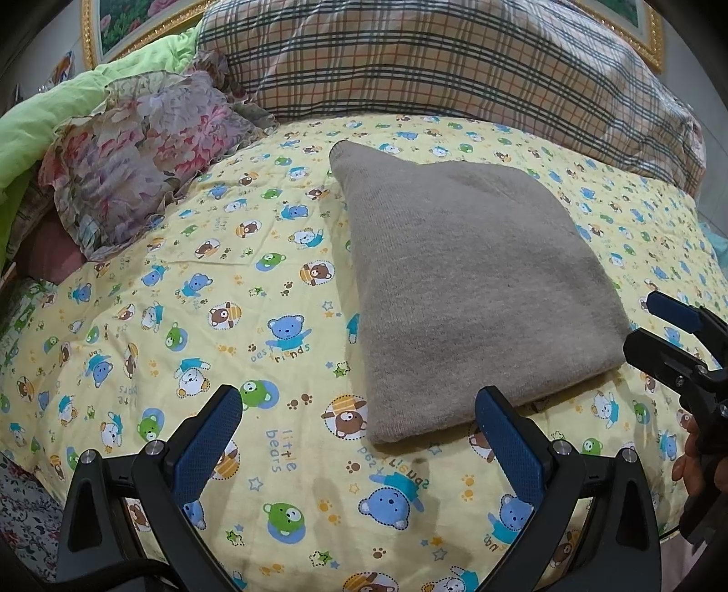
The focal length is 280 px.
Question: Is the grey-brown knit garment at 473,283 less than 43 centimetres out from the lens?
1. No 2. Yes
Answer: 2

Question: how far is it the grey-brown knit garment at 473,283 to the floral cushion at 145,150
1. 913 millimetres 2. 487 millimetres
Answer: 2

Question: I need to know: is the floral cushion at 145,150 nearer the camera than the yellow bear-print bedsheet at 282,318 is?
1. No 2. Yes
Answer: 1

